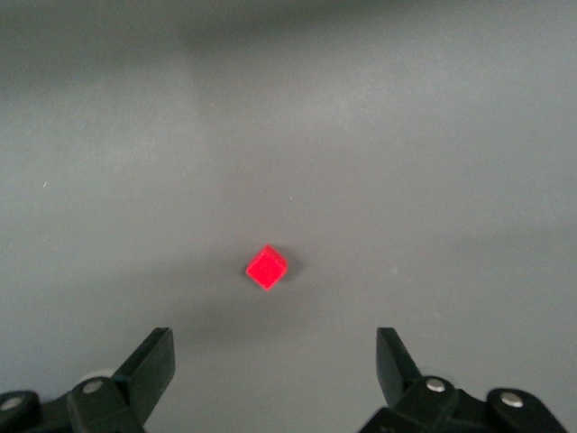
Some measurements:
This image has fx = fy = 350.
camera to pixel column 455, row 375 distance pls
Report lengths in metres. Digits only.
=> 0.471
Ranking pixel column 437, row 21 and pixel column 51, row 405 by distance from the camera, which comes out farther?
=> pixel column 437, row 21
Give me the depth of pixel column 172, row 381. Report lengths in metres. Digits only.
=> 0.471
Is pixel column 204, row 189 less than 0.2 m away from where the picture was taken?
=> no
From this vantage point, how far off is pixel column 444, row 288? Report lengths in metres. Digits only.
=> 0.453
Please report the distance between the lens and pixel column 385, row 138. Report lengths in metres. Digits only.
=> 0.424
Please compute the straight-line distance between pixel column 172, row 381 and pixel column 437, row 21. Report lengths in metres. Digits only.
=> 0.565
